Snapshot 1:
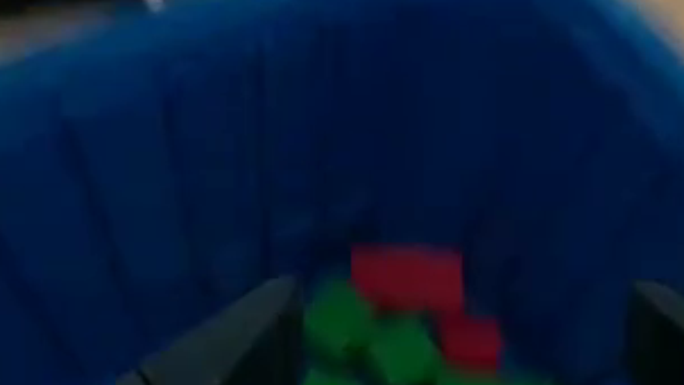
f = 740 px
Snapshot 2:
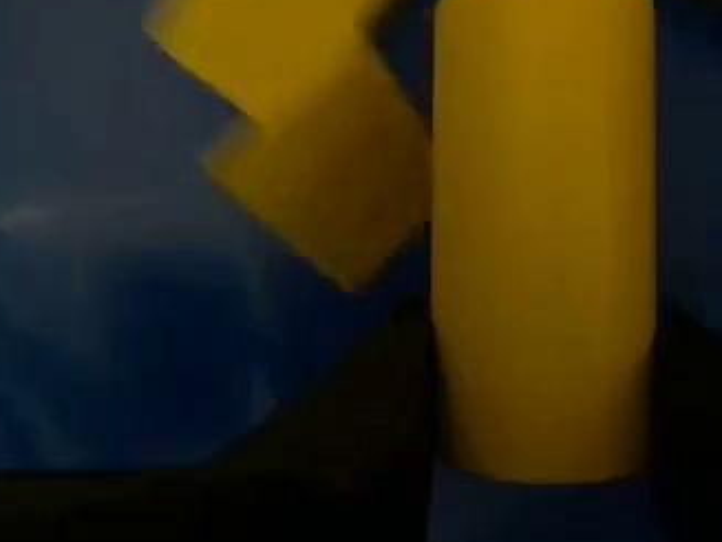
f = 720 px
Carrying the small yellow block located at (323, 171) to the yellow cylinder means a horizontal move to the right in the frame.
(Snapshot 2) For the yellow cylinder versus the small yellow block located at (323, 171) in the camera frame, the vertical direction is up.
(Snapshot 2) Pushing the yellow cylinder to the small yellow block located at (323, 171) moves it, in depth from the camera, farther
